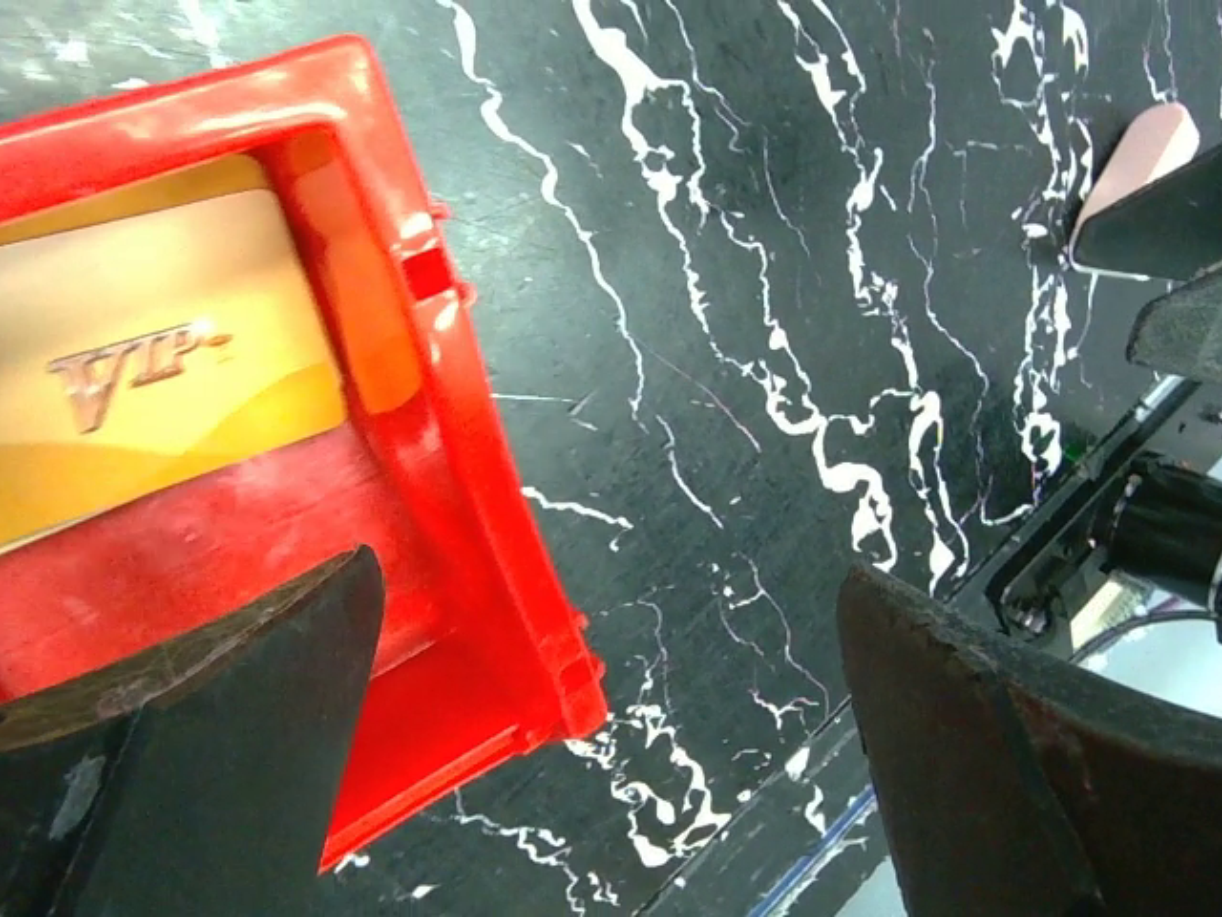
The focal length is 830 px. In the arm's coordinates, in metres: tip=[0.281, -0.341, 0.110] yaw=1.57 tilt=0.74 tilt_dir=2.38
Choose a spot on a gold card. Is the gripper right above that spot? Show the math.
Gold card: at (69, 400)
Going straight down, the gripper lands at: (423, 429)
Gap right in the picture ≈ -0.077 m
Gap up in the picture ≈ 0.024 m
Picture right, in the arm's axes = (cos(yaw), sin(yaw)) = (cos(1.57), sin(1.57)) = (0.001, 1.000)
Picture up, in the arm's axes = (-sin(yaw), cos(yaw)) = (-1.000, 0.001)
Move = gap right × picture right + gap up × picture up = -0.077 × (0.001, 1.000) + 0.024 × (-1.000, 0.001) = (-0.024, -0.077) m
Goal = tip + move = (0.281, -0.341) + (-0.024, -0.077) = (0.257, -0.418) m
Distance to move = √((-0.024)² + (-0.077)²) = 0.081 m
Lined up (within 0.02 m)? 0.081 ≥ 0.02, so no
